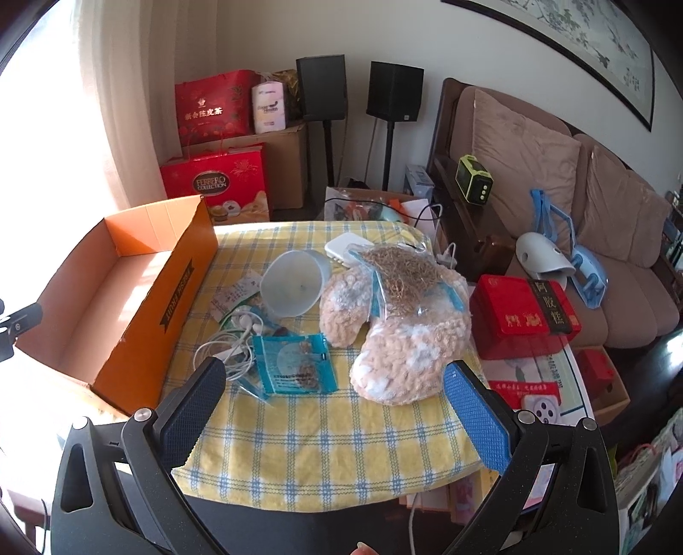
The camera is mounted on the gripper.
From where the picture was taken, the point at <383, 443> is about 0.20 m away.
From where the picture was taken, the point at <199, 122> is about 0.60 m away.
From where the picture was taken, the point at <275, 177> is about 0.77 m away.
